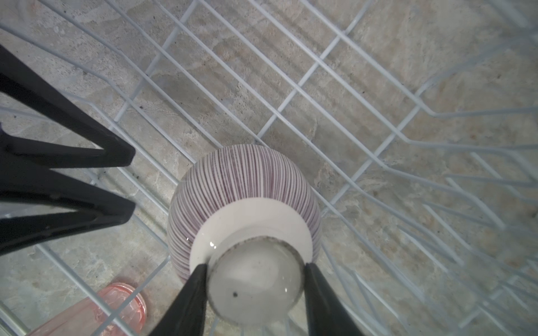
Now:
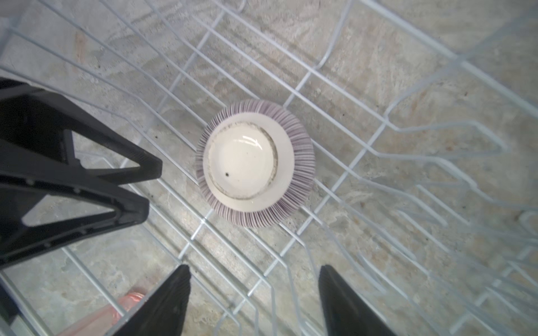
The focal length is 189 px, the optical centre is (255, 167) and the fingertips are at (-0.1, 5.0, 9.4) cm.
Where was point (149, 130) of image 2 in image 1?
[134, 98]
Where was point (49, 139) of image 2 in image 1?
out of view
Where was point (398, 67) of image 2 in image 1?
[430, 39]
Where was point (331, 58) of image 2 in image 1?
[358, 23]
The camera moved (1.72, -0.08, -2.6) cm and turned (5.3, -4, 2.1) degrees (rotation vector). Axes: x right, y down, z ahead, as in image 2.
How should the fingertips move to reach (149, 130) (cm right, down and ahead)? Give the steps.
Same point in image 1: (134, 98)
Lens distortion: small
With the camera's turn undone = (134, 98) rotated by (-5.3, 4, -2.1) degrees = (153, 123)
Disparity in y = 123 - 130 = -7 px, too small to triangulate
Estimated depth ≈ 23.3 cm
Right of the camera ≈ -13.0 cm
Down from the camera ≈ -4.3 cm
Offset = (right, down, depth) - fingertips = (-13.0, -4.3, 23.3) - (-0.1, 5.0, 9.4) = (-12.9, -9.3, 13.9) cm
Between the fingers? no
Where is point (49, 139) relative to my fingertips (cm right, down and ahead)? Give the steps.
Same point in image 1: out of view, so can't triangulate
Estimated depth ≈ 12.1 cm
Right of the camera = (x - centre x) · depth / focal length = (49 - 255) · 12.1 / 189 = -13.2 cm
Down from the camera = (y - centre y) · depth / focal length = (139 - 167) · 12.1 / 189 = -1.8 cm
Offset = (right, down, depth) - fingertips = (-13.2, -1.8, 12.1) - (-0.1, 5.0, 9.4) = (-13.1, -6.8, 2.7) cm
Between the fingers? no
